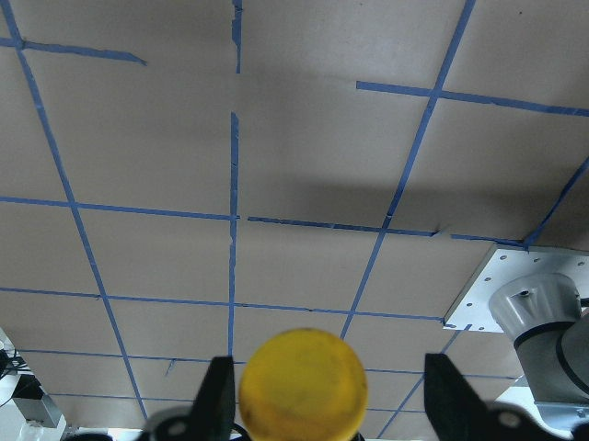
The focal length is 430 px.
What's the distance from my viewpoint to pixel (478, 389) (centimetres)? Looks like 111.4 cm.
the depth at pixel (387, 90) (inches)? The camera is 20.2 in from pixel (387, 90).
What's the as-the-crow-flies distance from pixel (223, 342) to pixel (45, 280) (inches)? About 14.6 in apart.
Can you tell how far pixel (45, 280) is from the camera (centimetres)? 77.0 cm or so.
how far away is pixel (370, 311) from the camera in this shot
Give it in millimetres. The camera is 853 mm from pixel (370, 311).
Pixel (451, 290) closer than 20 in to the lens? no
